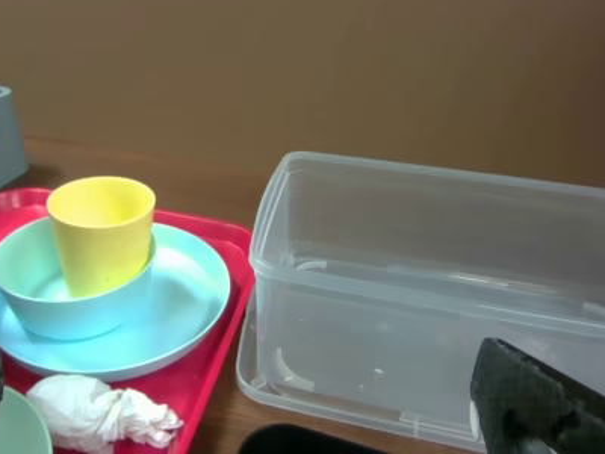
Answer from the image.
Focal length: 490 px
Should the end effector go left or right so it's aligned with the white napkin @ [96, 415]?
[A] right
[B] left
B
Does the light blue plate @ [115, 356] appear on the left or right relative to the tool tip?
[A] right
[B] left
B
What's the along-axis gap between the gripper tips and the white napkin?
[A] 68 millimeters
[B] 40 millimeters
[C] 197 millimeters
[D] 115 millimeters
D
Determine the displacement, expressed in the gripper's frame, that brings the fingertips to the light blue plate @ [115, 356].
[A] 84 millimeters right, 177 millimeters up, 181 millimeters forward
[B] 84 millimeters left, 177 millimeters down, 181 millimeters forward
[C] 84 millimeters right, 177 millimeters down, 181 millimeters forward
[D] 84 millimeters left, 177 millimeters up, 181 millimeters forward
B
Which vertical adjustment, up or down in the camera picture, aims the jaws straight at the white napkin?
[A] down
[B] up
A
